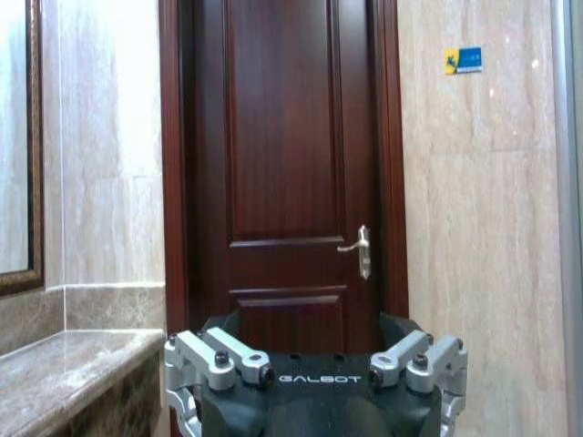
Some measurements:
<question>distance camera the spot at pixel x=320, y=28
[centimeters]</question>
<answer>117.1 centimeters</answer>
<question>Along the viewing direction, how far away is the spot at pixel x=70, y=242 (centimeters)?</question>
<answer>107.0 centimeters</answer>
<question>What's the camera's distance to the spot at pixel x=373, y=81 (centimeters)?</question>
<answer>111.3 centimeters</answer>
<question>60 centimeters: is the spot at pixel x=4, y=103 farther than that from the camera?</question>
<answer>yes</answer>
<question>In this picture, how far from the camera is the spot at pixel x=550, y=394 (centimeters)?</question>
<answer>99.1 centimeters</answer>
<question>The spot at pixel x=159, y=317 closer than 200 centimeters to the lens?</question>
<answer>yes</answer>
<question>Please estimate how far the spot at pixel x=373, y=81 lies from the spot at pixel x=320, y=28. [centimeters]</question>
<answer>27.0 centimeters</answer>
